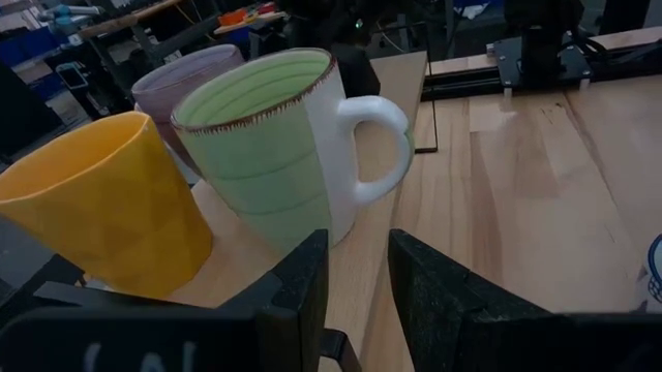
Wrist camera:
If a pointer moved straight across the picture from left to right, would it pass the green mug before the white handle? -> yes
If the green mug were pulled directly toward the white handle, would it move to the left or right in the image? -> right
